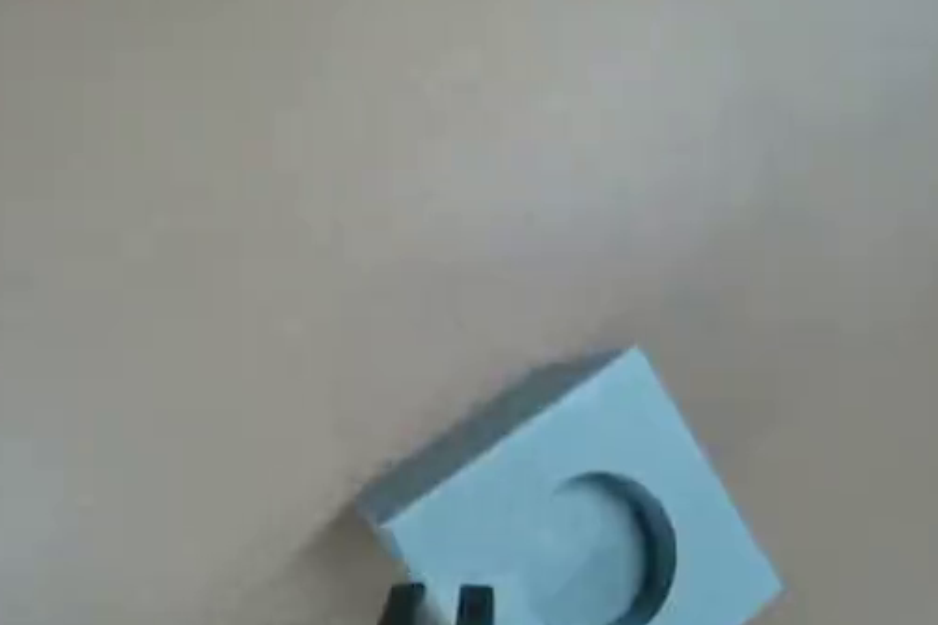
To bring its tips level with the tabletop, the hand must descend 5 inches.
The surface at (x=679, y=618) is 3 inches above the tabletop.
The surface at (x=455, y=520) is 3 inches above the tabletop.
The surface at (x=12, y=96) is 0 inches above the tabletop.
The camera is 11 inches above the tabletop.
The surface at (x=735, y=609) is 3 inches above the tabletop.
